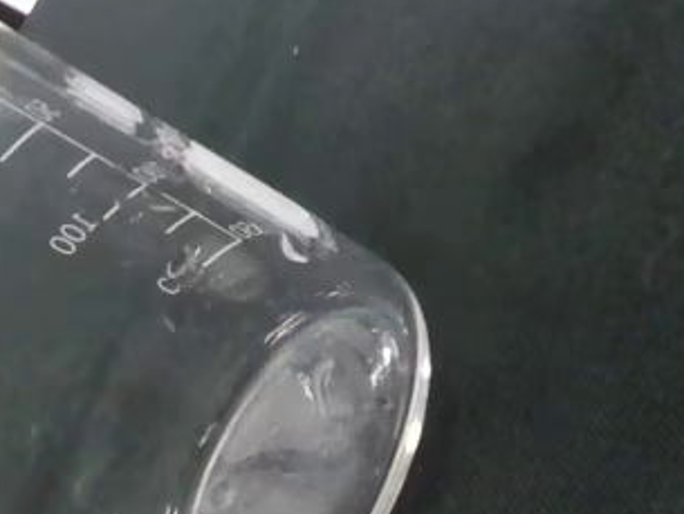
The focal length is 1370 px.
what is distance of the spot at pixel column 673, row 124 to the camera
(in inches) 6.6 in
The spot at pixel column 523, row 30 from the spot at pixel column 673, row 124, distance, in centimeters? 5.0 cm
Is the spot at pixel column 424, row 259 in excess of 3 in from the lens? Yes
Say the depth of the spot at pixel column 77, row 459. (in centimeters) 16.6 cm
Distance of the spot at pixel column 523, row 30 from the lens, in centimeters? 21.2 cm
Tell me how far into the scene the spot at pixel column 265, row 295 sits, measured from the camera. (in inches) 6.9 in
